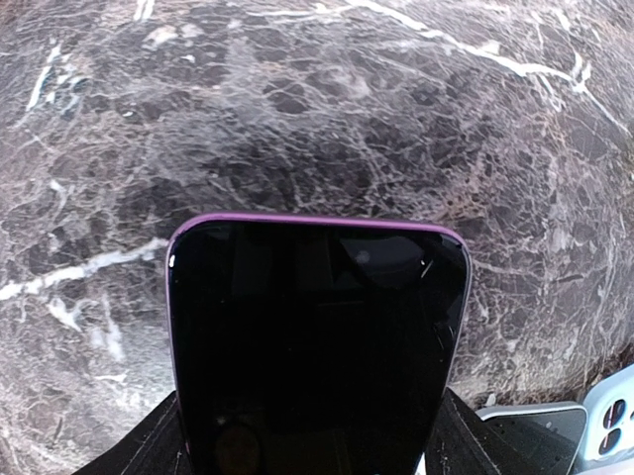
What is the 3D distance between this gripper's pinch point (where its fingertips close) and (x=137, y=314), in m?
0.07

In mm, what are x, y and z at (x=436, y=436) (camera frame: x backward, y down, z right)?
(-83, 58, 38)

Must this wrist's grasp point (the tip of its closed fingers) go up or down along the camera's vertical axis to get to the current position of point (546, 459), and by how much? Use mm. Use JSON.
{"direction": "down", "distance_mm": 49}

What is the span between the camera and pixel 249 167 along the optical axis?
12.2 cm

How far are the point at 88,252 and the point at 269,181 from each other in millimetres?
80

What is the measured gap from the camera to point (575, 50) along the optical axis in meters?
0.13

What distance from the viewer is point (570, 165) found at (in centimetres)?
12.5

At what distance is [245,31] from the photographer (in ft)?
0.42

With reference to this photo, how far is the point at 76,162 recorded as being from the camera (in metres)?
0.12

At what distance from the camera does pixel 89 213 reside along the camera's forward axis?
120mm

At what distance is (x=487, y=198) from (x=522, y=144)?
0.110 feet

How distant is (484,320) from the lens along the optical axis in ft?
0.39

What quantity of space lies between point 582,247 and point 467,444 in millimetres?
116

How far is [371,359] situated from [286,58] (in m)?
0.12

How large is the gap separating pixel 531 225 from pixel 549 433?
0.09 meters

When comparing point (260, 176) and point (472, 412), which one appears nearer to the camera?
point (472, 412)

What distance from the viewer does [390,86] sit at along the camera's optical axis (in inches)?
4.96

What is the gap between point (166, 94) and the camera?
0.12 metres

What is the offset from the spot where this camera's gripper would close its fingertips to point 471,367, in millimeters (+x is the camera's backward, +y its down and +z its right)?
(-24, -1, 64)

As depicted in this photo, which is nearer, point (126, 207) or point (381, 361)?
point (381, 361)

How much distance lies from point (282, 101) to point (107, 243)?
0.09 meters

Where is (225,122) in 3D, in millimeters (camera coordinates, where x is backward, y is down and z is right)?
(-123, -45, -32)

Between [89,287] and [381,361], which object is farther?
[89,287]

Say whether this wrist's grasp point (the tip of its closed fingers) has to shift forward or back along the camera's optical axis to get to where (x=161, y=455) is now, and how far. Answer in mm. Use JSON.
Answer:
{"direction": "back", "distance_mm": 23}

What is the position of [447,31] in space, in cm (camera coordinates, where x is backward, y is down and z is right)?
(-12.9, -9.7, 6.5)
